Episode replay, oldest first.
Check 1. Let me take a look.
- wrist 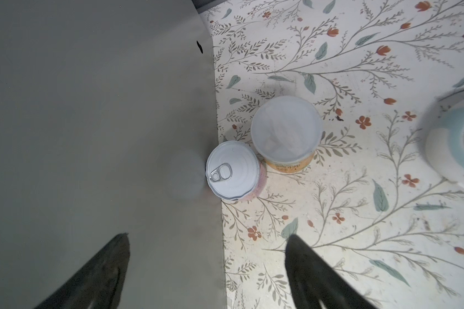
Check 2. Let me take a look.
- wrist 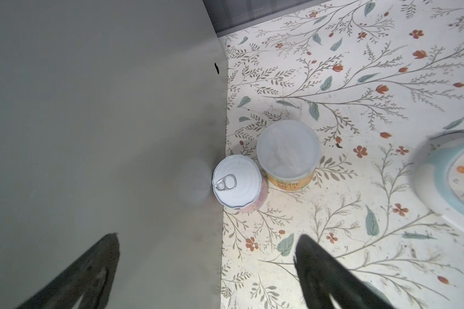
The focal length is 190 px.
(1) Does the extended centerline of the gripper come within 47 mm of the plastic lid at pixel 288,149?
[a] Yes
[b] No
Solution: [b] No
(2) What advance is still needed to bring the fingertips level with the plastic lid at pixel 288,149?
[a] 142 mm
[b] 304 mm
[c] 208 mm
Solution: [a] 142 mm
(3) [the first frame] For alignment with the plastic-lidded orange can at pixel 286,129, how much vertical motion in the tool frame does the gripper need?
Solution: Up: 2 mm
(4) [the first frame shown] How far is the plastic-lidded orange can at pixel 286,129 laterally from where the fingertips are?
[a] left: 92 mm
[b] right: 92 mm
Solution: [b] right: 92 mm
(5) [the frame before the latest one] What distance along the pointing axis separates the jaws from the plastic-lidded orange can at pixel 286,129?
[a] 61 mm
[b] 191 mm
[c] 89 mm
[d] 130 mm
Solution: [d] 130 mm
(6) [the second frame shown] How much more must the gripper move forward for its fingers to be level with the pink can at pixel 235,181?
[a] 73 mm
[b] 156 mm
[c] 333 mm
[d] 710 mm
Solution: [b] 156 mm
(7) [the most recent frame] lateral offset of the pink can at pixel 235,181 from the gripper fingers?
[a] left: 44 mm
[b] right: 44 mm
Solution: [b] right: 44 mm
